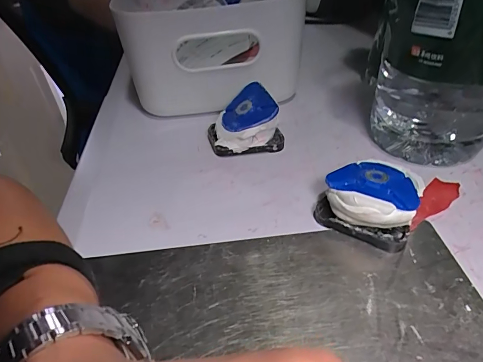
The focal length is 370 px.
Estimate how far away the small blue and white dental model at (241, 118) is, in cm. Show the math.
Opposite edges: (208, 137), (284, 137)
Real span: about 7.4 cm
Span in the image = 284 - 208 = 76 px
Depth = focal length * real span / span in the image = 370 * 7.4 / 76 = 36.0 cm
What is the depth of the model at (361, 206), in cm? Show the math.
Opposite edges: (325, 178), (416, 213)
Real span: about 7.4 cm
Span in the image = sqrt((416 - 325)^2 + (213 - 178)^2) = 97 px
Depth = focal length * real span / span in the image = 370 * 7.4 / 97 = 28.2 cm
